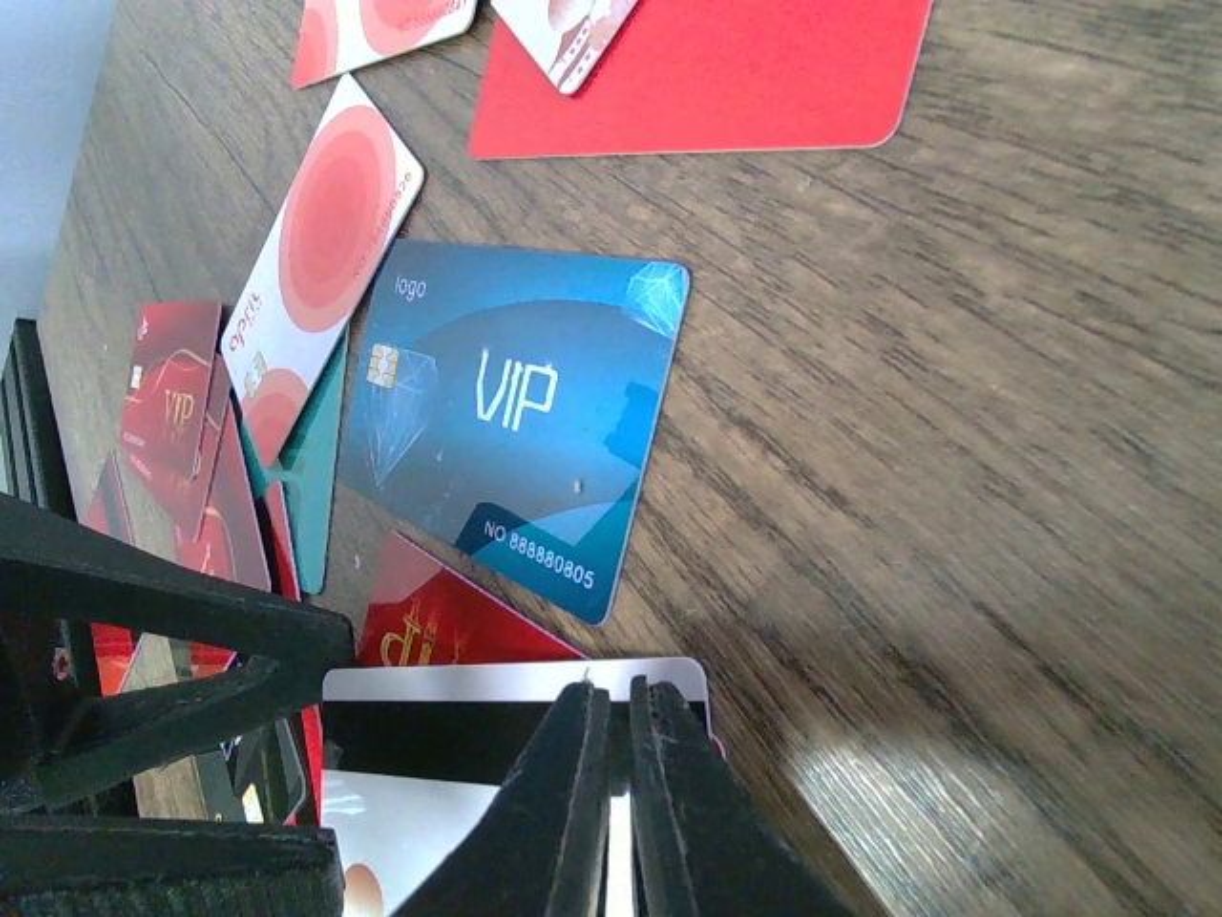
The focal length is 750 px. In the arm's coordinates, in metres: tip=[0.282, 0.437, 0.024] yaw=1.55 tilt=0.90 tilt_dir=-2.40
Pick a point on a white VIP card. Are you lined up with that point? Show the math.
White VIP card: at (566, 37)
Where the gripper would land, going straight down: (651, 720)
Error right in the picture ≈ -0.014 m
Error up in the picture ≈ 0.109 m
Picture right, in the arm's axes = (cos(yaw), sin(yaw)) = (cos(1.55), sin(1.55)) = (0.021, 1.000)
Picture up, in the arm's axes = (-sin(yaw), cos(yaw)) = (-1.000, 0.021)
Move = error right × picture right + error up × picture up = -0.014 × (0.021, 1.000) + 0.109 × (-1.000, 0.021) = (-0.109, -0.012) m
New position = tip + move = (0.282, 0.437) + (-0.109, -0.012) = (0.173, 0.425) m
Length of the move = √((-0.109)² + (-0.012)²) = 0.110 m
Lined up (within 0.02 m)? 0.110 ≥ 0.02, so no
